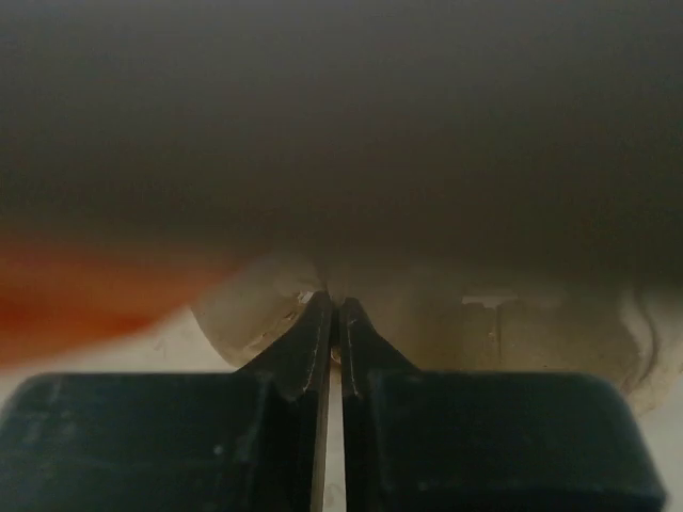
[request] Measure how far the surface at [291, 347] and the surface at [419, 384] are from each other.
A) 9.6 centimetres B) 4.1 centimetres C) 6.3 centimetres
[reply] C
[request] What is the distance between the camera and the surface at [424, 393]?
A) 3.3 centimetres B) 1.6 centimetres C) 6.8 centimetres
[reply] A
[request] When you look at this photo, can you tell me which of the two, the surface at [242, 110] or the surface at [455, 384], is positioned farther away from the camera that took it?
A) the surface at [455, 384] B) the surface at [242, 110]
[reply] B
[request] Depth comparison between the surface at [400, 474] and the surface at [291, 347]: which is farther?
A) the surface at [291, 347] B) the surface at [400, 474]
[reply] A
